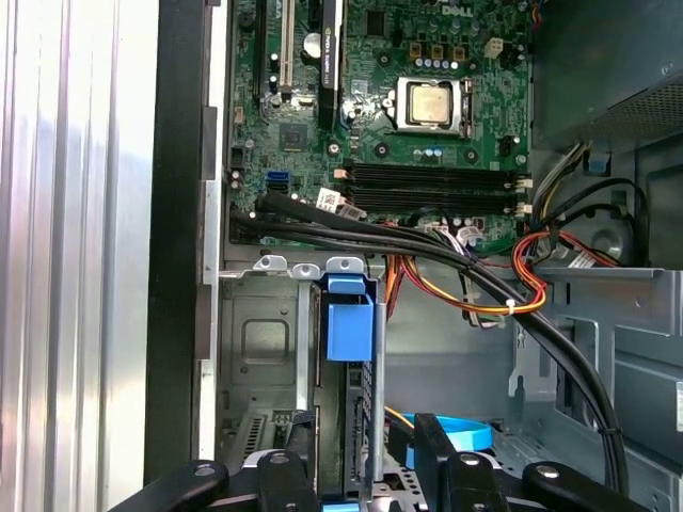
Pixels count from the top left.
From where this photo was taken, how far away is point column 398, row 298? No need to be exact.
around 36 centimeters

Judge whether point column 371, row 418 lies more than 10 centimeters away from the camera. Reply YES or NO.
YES

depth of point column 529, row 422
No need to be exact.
around 35 centimeters

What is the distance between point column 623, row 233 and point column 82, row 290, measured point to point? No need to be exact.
around 46 centimeters

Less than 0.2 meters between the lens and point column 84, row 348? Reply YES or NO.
NO

